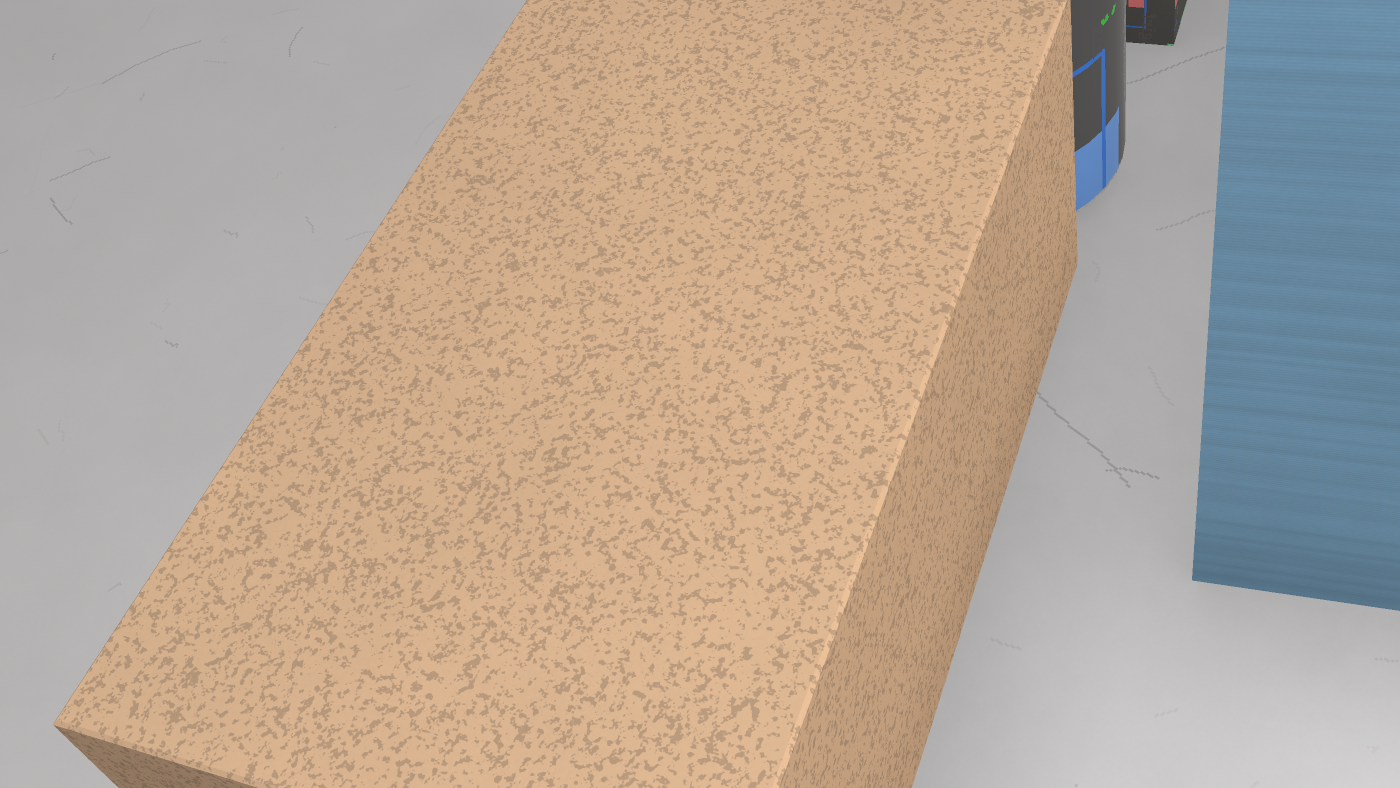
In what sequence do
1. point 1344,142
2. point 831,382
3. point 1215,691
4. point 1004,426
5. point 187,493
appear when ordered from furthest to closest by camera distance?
point 187,493 > point 1004,426 > point 1215,691 > point 831,382 > point 1344,142

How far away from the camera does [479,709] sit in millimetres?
271

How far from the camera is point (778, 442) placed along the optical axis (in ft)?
0.968

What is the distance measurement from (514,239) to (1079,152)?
159 millimetres

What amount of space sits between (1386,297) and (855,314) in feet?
0.308

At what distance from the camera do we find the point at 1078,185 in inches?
16.80

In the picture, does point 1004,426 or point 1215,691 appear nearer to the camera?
point 1215,691

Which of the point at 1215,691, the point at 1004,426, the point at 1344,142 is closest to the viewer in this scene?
the point at 1344,142

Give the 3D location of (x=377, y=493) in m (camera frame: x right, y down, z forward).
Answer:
(-0.061, 0.019, 0.306)

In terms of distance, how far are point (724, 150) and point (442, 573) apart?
0.375ft

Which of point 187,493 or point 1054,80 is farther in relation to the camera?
point 187,493

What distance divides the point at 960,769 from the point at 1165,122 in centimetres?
20.5

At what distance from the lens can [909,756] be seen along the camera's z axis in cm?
33.6

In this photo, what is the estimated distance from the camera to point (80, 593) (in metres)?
0.423

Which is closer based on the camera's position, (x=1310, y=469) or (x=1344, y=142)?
(x=1344, y=142)

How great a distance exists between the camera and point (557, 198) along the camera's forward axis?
0.349 metres

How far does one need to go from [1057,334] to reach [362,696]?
0.698 ft

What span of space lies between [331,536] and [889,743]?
0.115 metres

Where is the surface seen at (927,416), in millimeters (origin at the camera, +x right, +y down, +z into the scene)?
(42, 4, 302)

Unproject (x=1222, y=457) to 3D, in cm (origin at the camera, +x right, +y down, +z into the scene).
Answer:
(10.5, 1.3, 32.5)

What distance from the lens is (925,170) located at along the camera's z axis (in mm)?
332

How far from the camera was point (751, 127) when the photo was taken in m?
0.351

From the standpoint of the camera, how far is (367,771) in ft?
0.879
